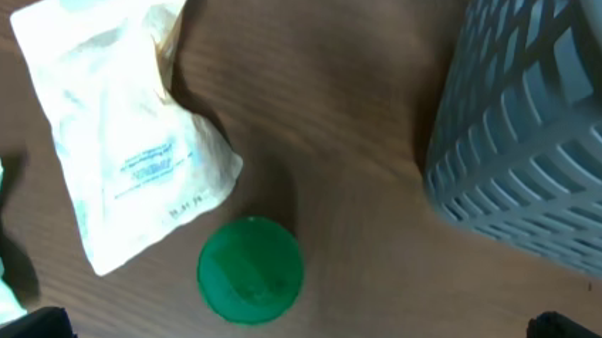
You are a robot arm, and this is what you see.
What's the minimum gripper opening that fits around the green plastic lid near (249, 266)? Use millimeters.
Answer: 63 millimeters
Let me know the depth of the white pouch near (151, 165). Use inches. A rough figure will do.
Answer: 13 inches
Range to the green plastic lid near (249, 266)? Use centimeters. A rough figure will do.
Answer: 28 centimeters
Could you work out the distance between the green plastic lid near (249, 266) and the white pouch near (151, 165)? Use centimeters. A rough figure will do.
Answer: 11 centimeters
